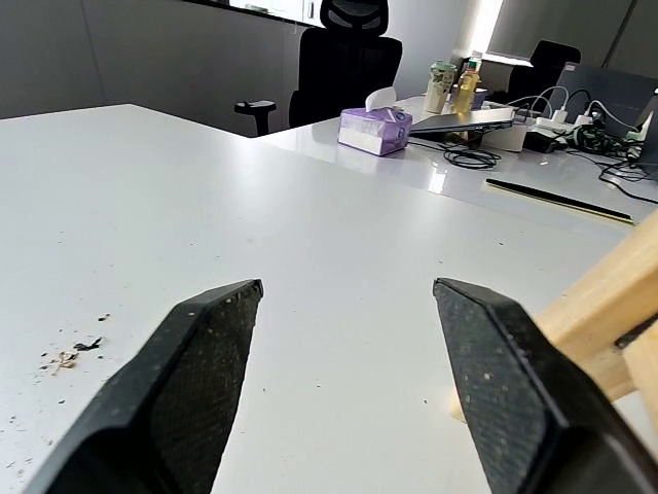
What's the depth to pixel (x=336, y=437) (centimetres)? 15.1 centimetres.
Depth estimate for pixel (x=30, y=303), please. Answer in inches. 7.5 inches.
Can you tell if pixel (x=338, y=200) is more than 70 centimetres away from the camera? No.
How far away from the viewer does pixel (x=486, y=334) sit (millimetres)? 68 millimetres.
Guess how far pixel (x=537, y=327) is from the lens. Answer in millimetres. 63 millimetres.
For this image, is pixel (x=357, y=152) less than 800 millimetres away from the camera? Yes.
